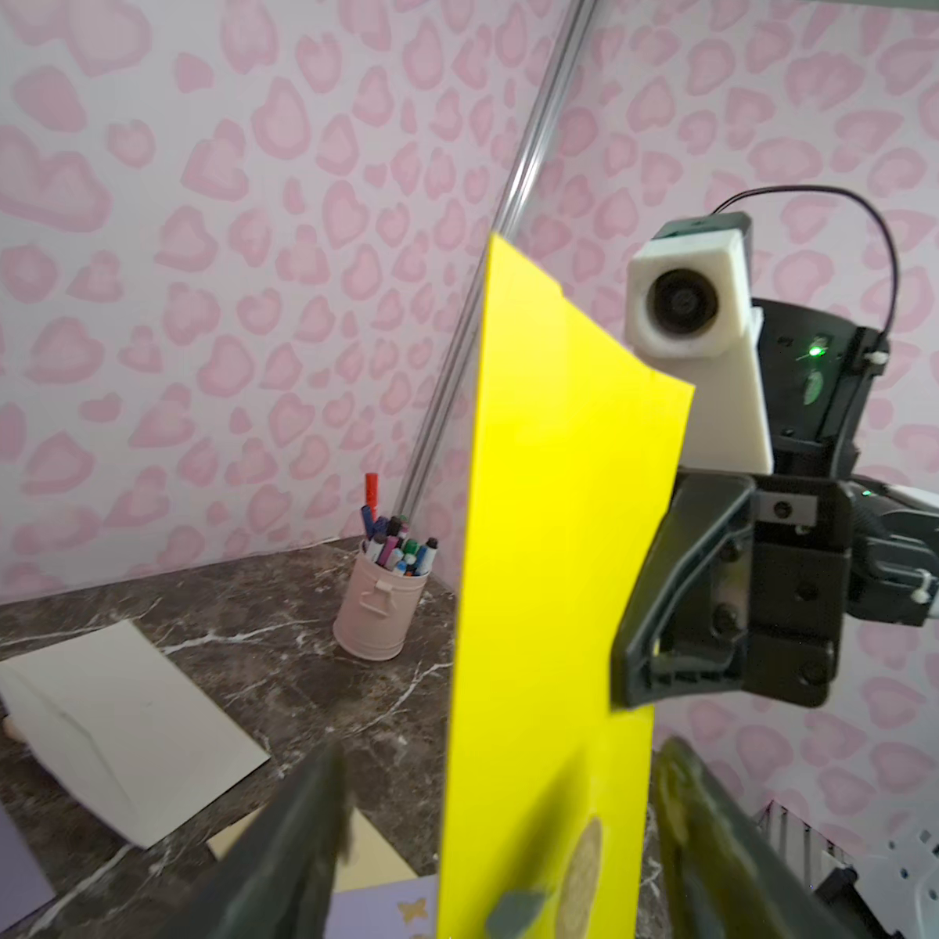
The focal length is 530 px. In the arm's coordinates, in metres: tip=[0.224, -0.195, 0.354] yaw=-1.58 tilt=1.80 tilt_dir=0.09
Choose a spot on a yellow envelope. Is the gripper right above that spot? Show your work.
Yellow envelope: pixel (561, 521)
Going straight down, the gripper lands at: (499, 765)
Error right in the picture ≈ -0.006 m (as if seen from straight overhead; perspective puts the point's pixel right of the landing spot)
Error up in the picture ≈ 0.007 m
Picture right, in the arm's axes = (cos(yaw), sin(yaw)) = (cos(-1.58), sin(-1.58)) = (-0.009, -1.000)
Picture up, in the arm's axes = (-sin(yaw), cos(yaw)) = (1.000, -0.009)
Move = error right × picture right + error up × picture up = -0.006 × (-0.009, -1.000) + 0.007 × (1.000, -0.009) = (0.007, 0.006) m
Target = tip + move = (0.224, -0.195) + (0.007, 0.006) = (0.231, -0.189) m
Length of the move = √(0.007² + 0.006²) = 0.009 m
Lined up (within 0.02 m)? 0.009 < 0.02, so yes
